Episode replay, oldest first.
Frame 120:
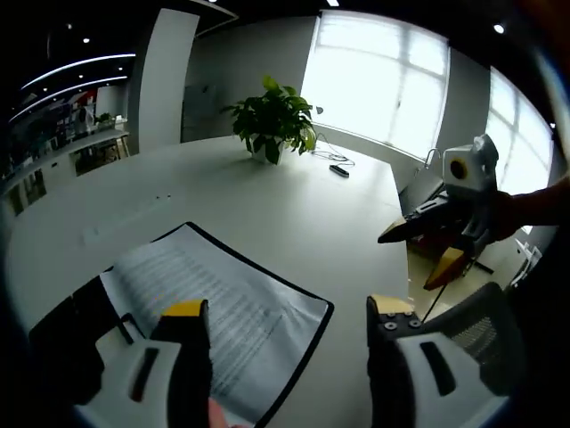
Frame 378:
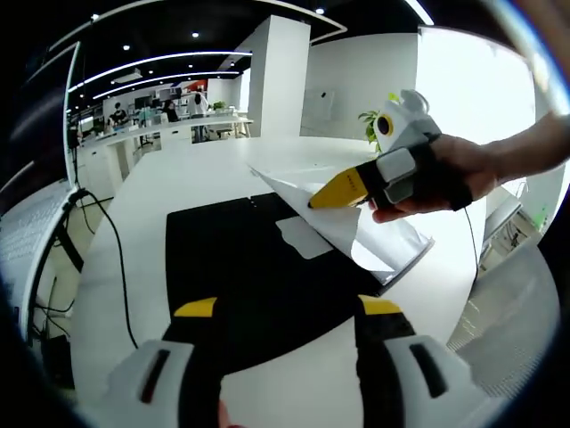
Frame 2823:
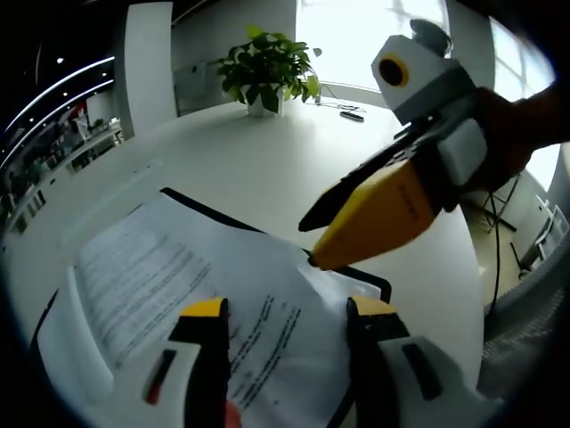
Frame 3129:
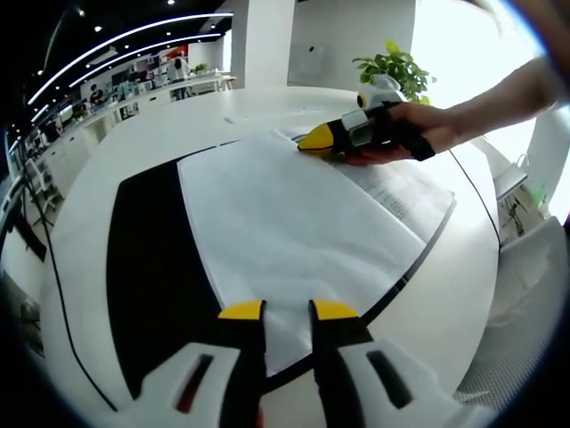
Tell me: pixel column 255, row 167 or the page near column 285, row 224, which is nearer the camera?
page near column 285, row 224

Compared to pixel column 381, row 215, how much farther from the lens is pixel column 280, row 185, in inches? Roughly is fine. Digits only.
1

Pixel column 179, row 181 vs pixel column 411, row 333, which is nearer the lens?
pixel column 411, row 333

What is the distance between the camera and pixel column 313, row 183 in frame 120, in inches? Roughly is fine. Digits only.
26

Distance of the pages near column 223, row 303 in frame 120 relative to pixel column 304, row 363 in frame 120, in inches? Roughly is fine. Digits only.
5

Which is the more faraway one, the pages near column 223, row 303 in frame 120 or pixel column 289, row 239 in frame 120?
pixel column 289, row 239 in frame 120

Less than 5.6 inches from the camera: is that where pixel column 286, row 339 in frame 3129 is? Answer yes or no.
yes

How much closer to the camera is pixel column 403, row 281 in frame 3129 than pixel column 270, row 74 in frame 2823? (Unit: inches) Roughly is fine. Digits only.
13

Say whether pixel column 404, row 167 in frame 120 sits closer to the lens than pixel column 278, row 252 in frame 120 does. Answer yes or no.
no

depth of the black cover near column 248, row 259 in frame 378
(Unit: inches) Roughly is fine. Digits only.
10

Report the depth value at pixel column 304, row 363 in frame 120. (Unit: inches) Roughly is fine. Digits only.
7

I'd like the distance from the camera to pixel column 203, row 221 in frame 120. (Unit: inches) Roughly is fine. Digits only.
14

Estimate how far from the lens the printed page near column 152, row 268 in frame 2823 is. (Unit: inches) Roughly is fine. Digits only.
5

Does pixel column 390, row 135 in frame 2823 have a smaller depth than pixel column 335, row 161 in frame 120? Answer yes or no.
yes

